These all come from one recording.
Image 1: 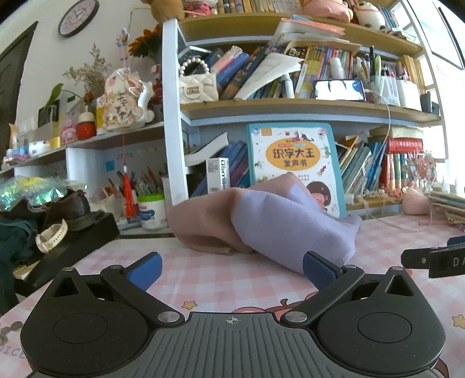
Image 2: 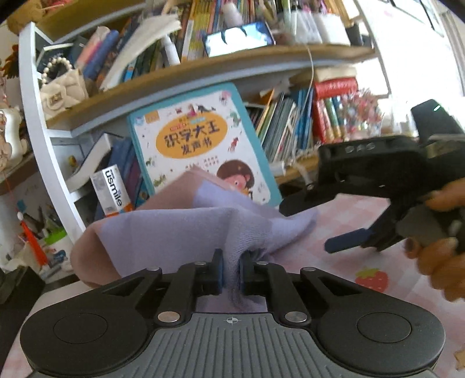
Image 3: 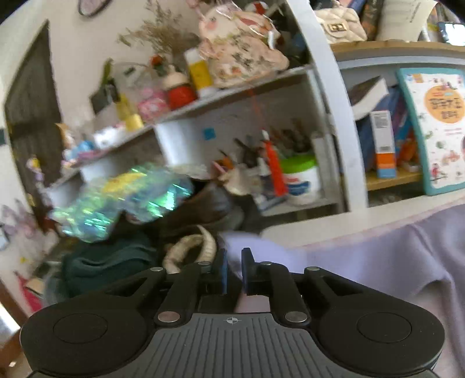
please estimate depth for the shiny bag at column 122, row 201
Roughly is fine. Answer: roughly 35 centimetres
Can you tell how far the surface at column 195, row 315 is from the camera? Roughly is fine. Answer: roughly 6 centimetres
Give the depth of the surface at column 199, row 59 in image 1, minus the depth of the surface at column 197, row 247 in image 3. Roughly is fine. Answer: 15 centimetres
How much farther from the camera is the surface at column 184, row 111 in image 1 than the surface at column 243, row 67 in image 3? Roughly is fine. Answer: 17 centimetres
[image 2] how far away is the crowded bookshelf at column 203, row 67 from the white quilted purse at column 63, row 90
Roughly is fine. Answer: roughly 30 centimetres
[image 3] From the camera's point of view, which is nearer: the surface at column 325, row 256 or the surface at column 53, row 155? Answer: the surface at column 325, row 256
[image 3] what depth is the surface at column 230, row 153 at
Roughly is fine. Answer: roughly 63 centimetres
